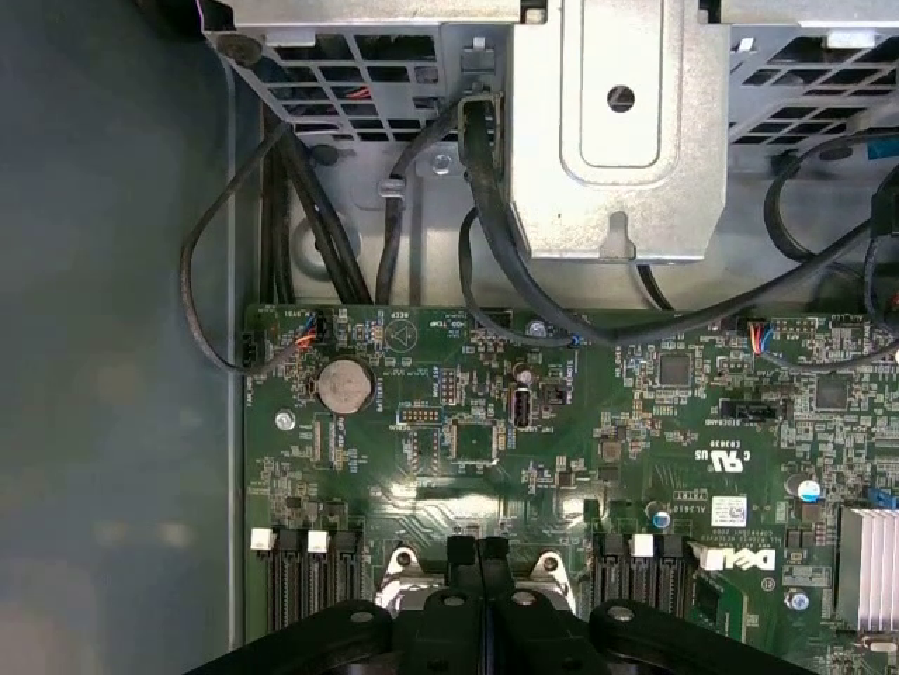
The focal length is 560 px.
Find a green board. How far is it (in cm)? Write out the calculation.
Position in the image: (684, 428)
Edge pixels: (246, 408), (839, 507)
Span in pixels = √((839 − 246)² + (507 − 408)²) = 601 px
Real span ≈ 22.7 cm
Distance = focal length × real span / span in pixels = 560 × 22.7 / 601 = 21.2 cm
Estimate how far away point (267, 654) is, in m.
0.09
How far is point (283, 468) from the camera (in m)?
0.21
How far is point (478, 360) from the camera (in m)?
0.21
